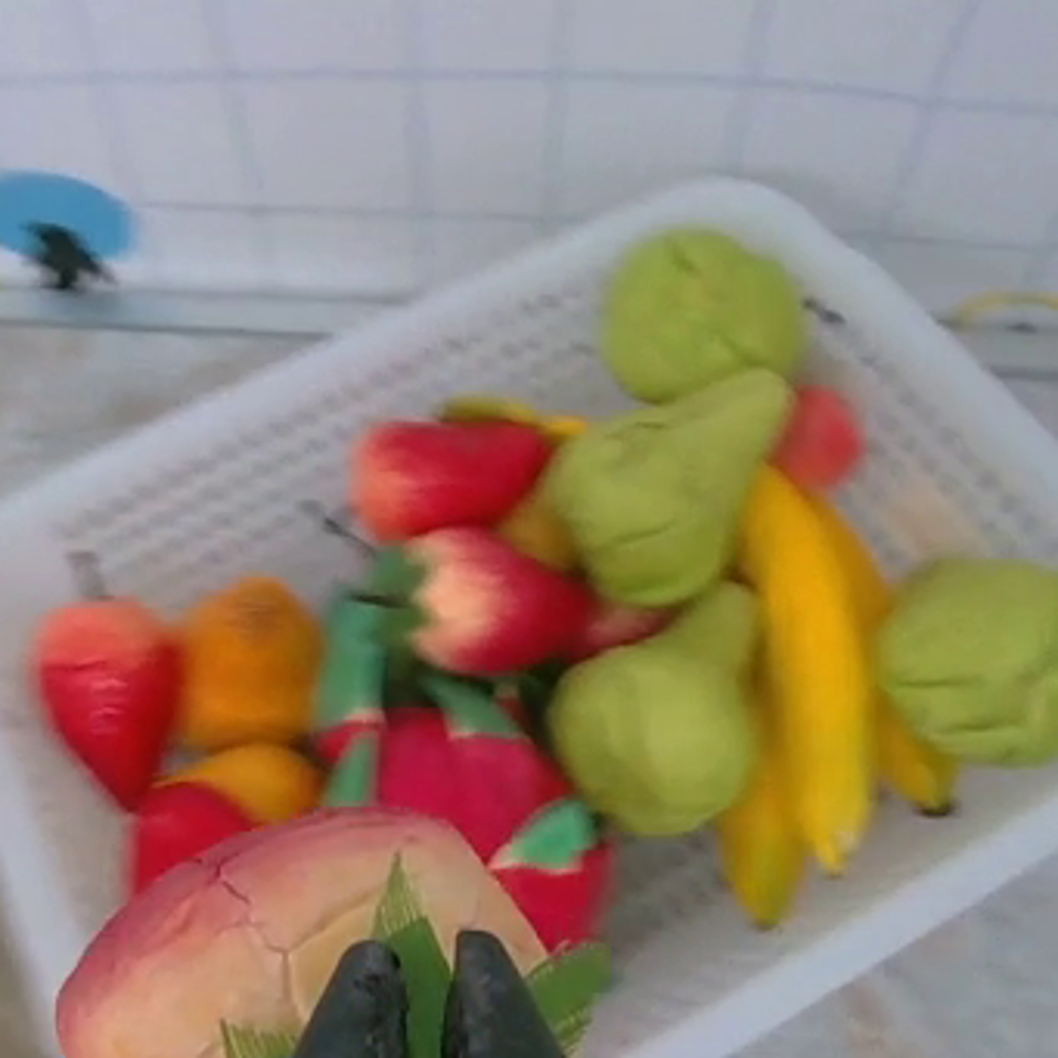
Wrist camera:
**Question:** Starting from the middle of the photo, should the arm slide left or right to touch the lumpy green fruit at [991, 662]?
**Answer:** Right.

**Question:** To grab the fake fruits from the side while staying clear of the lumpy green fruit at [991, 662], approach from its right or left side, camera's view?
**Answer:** Left.

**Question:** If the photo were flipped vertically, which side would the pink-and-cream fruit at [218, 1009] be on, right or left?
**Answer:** Left.

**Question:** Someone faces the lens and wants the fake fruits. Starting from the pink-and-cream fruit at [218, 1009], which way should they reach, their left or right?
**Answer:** Left.

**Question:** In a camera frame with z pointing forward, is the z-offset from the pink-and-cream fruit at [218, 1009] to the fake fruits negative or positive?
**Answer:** Positive.

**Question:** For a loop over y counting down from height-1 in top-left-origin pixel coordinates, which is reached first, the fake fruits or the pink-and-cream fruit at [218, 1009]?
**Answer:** The pink-and-cream fruit.

